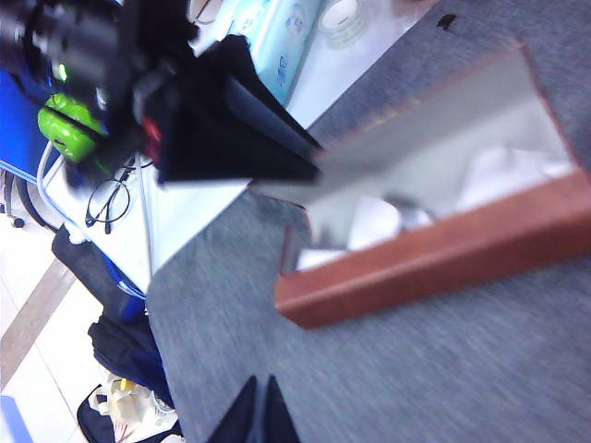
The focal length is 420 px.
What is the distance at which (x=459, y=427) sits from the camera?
0.19 m

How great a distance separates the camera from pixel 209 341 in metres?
0.30

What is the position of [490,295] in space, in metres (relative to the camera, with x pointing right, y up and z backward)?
(0.091, -0.036, -0.203)

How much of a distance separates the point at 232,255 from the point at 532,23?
0.835 ft

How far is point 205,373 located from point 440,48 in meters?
0.28

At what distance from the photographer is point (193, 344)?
1.015 ft

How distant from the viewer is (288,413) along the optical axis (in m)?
0.24

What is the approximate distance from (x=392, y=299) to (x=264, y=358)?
0.10 meters

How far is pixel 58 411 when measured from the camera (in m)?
1.69

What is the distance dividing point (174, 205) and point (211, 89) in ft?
0.81

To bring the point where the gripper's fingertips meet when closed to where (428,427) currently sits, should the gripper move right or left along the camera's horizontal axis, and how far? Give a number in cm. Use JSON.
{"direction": "right", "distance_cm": 6.8}

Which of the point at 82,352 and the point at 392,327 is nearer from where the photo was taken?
the point at 392,327

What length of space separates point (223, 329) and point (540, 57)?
264 mm

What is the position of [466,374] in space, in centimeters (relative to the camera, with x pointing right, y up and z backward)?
(7.7, -7.1, -19.5)

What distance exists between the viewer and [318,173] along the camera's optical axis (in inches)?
9.31

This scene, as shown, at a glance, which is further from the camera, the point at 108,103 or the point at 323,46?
the point at 323,46

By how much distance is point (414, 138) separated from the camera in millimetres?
224

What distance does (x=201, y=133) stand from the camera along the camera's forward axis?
21.0 cm

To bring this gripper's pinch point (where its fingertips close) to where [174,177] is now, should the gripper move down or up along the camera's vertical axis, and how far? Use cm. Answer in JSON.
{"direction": "up", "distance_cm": 5.9}

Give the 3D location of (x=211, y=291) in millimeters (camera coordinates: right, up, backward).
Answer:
(-68, -55, -324)

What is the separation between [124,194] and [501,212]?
43.9 cm

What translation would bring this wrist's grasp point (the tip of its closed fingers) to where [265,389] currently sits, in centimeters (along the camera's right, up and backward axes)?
(-1.3, -6.6, -16.2)

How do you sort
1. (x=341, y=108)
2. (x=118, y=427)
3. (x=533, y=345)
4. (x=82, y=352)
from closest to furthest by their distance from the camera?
(x=533, y=345) → (x=341, y=108) → (x=118, y=427) → (x=82, y=352)

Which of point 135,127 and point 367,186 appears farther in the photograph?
point 367,186

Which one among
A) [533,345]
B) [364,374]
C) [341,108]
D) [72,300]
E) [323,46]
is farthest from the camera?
[72,300]

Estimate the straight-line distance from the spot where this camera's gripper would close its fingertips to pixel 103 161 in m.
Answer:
0.14

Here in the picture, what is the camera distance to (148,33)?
0.691ft
